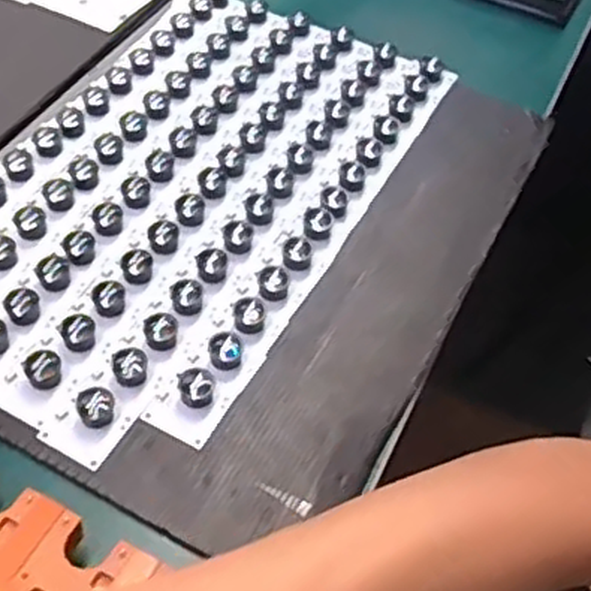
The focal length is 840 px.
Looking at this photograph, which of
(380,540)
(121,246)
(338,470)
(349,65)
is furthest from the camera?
(349,65)

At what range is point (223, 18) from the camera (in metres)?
0.78

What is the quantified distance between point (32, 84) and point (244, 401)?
1.202 feet

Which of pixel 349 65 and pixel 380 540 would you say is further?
pixel 349 65

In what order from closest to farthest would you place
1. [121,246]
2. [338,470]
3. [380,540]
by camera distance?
[380,540] < [338,470] < [121,246]

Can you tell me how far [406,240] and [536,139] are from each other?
0.17m

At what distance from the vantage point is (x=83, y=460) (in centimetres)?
49.0

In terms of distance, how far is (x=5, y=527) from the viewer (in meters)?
0.44

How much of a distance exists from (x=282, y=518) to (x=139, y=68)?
0.42 meters

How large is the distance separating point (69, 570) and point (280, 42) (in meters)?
0.51

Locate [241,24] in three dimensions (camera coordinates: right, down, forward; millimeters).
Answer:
(-50, -247, 766)

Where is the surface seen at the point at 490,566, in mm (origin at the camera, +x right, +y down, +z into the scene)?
(78, 109, 339)

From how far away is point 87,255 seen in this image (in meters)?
0.59

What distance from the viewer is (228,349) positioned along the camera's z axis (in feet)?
1.77

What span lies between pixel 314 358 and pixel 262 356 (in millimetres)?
35

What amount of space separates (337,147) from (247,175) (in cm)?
7.9

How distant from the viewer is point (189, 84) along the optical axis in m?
0.72

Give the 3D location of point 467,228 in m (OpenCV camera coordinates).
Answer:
(0.130, -0.051, 0.639)

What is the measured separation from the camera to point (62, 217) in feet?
2.01

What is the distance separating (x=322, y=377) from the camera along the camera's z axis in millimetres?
543

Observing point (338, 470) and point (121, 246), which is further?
point (121, 246)

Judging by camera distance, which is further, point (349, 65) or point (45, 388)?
point (349, 65)

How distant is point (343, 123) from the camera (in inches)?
27.58
